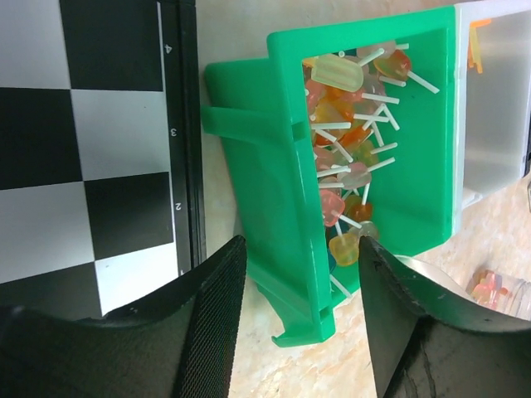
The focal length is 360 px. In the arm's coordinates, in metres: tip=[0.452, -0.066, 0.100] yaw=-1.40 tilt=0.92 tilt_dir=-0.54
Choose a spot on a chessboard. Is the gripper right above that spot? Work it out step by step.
Chessboard: at (73, 161)
Going straight down, the gripper lands at: (293, 241)
Error right in the picture ≈ -0.070 m
Error up in the picture ≈ 0.035 m
Picture right, in the arm's axes = (cos(yaw), sin(yaw)) = (cos(-1.40), sin(-1.40)) = (0.170, -0.985)
Picture up, in the arm's axes = (-sin(yaw), cos(yaw)) = (0.985, 0.170)
Move = error right · picture right + error up · picture up = -0.070 · (0.170, -0.985) + 0.035 · (0.985, 0.170) = (0.023, 0.075) m
Target = tip + move = (0.452, -0.066) + (0.023, 0.075) = (0.475, 0.009) m
Distance to move = √(0.023² + 0.075²) = 0.078 m
Lined up (within 0.02 m)? 0.078 ≥ 0.02, so no
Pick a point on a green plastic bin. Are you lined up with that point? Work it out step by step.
Green plastic bin: at (256, 116)
Going straight down, the gripper lands at: (293, 241)
Error right in the picture ≈ -0.009 m
Error up in the picture ≈ 0.052 m
Picture right, in the arm's axes = (cos(yaw), sin(yaw)) = (cos(-1.40), sin(-1.40)) = (0.170, -0.985)
Picture up, in the arm's axes = (-sin(yaw), cos(yaw)) = (0.985, 0.170)
Move = error right · picture right + error up · picture up = -0.009 · (0.170, -0.985) + 0.052 · (0.985, 0.170) = (0.050, 0.018) m
Target = tip + move = (0.452, -0.066) + (0.050, 0.018) = (0.502, -0.048) m
Distance to move = √(0.050² + 0.018²) = 0.053 m
Lined up (within 0.02 m)? 0.053 ≥ 0.02, so no
